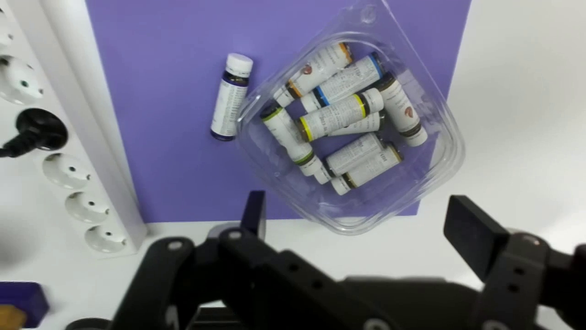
Width-wise, the loose cylindrical white-capped vial at 230,103 comes in at 23 mm.
At its longest, the loose cylindrical white-capped vial at 230,103 measures roughly 79 mm.
From the camera's viewpoint, the farther of the flat purple sheet at 165,151 and the long white power strip at 78,147 is the flat purple sheet.
